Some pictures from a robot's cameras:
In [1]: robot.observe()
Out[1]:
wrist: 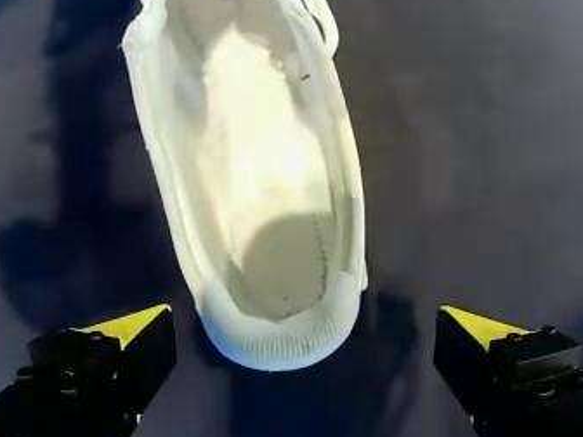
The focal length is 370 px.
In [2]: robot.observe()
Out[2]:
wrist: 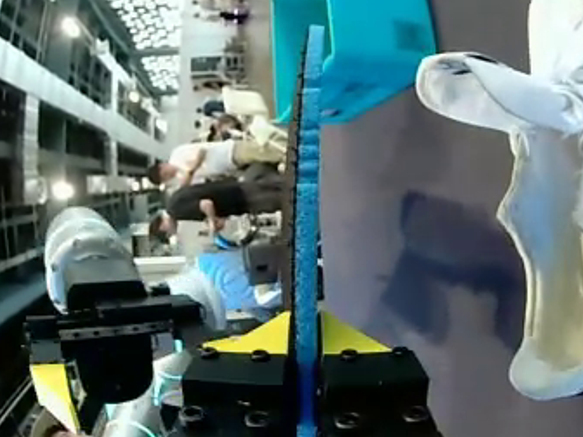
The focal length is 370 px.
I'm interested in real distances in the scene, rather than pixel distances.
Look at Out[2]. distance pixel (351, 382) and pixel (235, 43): 277.2 in.
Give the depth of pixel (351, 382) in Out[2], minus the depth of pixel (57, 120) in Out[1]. -5.7 in.
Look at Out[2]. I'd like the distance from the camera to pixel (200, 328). 10.6 in.
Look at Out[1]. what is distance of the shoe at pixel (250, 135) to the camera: 8.1 in.
